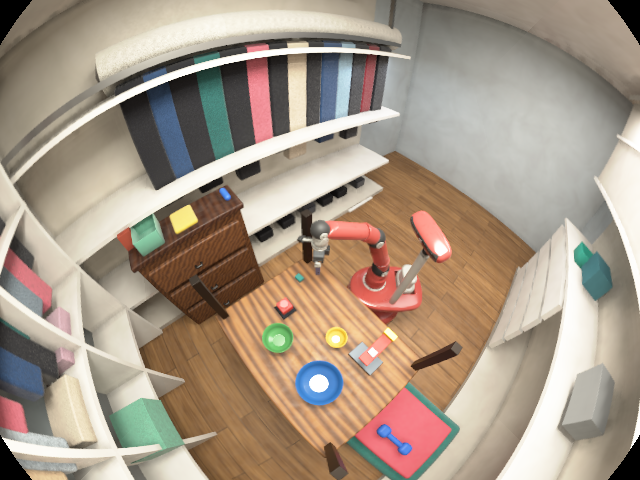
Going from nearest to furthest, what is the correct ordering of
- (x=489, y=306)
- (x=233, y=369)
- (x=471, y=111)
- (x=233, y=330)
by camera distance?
(x=233, y=330)
(x=233, y=369)
(x=489, y=306)
(x=471, y=111)

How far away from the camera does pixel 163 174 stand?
1070mm

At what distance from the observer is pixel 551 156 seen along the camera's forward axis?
1.56 meters

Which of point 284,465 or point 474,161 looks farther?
point 474,161

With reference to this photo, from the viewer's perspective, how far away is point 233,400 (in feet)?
4.25

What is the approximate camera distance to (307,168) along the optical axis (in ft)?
7.41

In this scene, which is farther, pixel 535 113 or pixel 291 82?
pixel 535 113

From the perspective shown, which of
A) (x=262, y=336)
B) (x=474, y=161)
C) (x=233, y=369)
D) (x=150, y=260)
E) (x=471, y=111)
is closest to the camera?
(x=262, y=336)

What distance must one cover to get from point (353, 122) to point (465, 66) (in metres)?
2.02

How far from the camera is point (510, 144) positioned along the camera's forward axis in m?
1.98

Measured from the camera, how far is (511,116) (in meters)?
1.77

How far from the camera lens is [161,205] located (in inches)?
40.66

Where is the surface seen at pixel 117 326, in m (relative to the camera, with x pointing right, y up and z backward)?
(-1.369, -0.585, -1.010)

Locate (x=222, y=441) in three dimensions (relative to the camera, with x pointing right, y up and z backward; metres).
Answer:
(-0.710, -1.467, -1.068)

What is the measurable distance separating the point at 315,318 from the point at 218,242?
73.5 centimetres

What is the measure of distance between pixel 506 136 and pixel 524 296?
1.98 meters

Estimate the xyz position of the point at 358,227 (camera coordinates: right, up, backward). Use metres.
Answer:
(0.162, 0.053, -0.940)

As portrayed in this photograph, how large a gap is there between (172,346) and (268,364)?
4.283ft

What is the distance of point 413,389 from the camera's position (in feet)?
4.29

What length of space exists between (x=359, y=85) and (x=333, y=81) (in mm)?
320

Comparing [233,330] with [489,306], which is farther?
[489,306]

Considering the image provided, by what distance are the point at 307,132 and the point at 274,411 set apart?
2.05 metres

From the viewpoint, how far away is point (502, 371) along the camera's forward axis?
51.90 inches
